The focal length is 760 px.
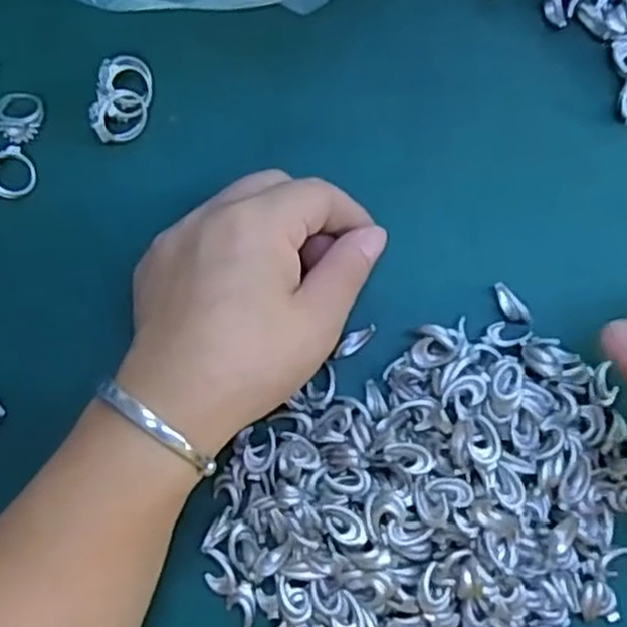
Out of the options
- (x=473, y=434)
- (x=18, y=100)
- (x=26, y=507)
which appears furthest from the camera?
(x=18, y=100)

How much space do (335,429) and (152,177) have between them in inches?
5.32

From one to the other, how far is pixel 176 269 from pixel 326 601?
0.141 metres

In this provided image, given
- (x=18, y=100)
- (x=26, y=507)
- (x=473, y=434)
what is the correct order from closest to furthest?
(x=26, y=507), (x=473, y=434), (x=18, y=100)

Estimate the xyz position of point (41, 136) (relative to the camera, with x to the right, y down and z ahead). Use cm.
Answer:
(-11.9, -7.7, 32.7)

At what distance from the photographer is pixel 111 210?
32.9 cm

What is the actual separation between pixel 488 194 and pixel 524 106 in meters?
0.043

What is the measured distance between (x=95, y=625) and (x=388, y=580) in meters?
0.108

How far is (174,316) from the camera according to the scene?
0.862 feet

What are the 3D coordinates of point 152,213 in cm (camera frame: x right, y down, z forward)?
(-7.1, -4.4, 33.2)

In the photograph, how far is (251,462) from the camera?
0.300m

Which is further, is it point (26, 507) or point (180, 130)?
point (180, 130)

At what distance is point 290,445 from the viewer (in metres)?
0.304

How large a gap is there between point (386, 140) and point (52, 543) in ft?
0.700

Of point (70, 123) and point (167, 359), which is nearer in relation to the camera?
point (167, 359)

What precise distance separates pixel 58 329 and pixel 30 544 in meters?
0.106

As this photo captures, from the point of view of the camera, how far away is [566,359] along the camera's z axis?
31.2 cm

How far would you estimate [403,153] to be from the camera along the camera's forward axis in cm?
33.7

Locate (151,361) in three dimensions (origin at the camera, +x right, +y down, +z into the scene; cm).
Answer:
(-5.7, 1.7, 26.1)

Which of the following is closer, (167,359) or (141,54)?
(167,359)

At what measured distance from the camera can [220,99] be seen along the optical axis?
13.18 inches

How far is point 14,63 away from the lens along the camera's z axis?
0.334 meters

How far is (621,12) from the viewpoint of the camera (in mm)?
341
